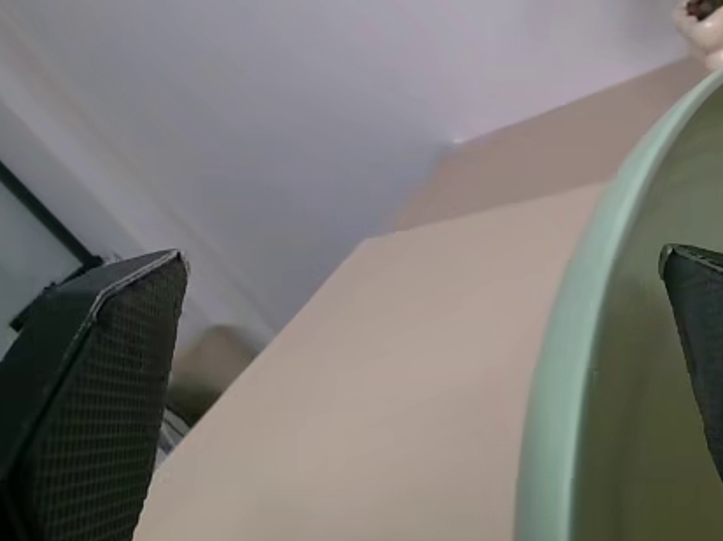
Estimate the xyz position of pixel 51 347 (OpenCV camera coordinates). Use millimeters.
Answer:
(-30, 7, 67)

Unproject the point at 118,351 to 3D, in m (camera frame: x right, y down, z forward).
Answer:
(-0.027, 0.009, 0.076)

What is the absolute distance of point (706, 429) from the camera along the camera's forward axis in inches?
3.55

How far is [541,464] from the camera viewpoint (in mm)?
86

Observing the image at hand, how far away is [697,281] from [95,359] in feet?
0.246

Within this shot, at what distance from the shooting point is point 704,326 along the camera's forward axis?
9.1 centimetres

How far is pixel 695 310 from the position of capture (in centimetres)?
9.2

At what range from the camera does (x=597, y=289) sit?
0.314 feet

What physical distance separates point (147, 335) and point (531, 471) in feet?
0.166

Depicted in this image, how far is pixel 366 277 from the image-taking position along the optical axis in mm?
790

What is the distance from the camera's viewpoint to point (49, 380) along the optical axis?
0.064 meters

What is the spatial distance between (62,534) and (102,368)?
0.016 m

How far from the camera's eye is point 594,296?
0.313ft

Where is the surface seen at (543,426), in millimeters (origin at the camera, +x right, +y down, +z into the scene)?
(23, 20, 89)

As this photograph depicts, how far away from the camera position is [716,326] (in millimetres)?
87
